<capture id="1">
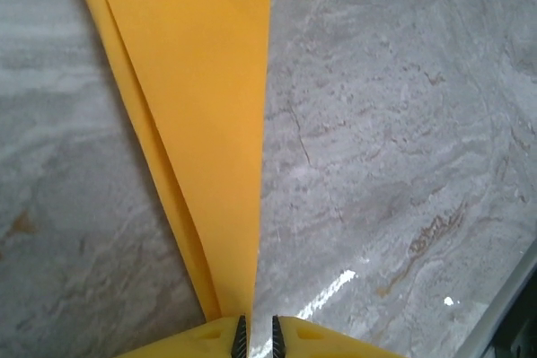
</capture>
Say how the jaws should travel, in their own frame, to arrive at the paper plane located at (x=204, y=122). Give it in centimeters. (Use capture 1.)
Estimate: 1.2 cm to the left, 5.5 cm up and 0.7 cm forward.
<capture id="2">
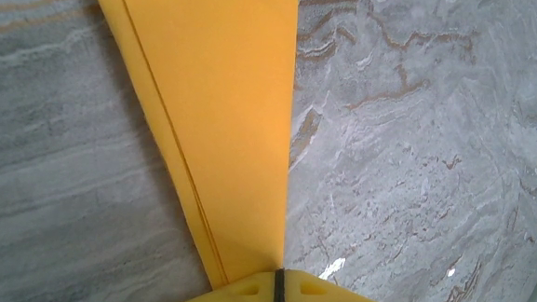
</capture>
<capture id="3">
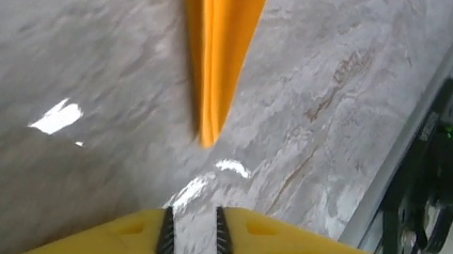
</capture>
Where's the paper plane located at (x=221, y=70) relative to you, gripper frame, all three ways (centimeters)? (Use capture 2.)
It needs 1.2 cm to the left, 5.5 cm up and 0.6 cm forward.
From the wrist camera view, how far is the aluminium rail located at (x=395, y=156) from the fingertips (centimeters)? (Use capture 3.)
approx 23.0 cm
